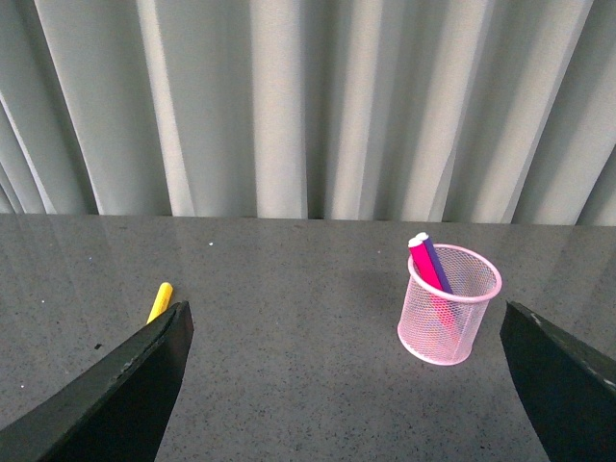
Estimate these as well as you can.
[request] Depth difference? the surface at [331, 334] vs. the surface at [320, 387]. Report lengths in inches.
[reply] About 2.4 in.
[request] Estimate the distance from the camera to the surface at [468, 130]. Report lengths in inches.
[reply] About 24.3 in.
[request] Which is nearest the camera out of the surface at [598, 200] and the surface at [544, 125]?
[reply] The surface at [544, 125].
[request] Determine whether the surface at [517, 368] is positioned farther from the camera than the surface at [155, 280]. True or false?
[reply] False.
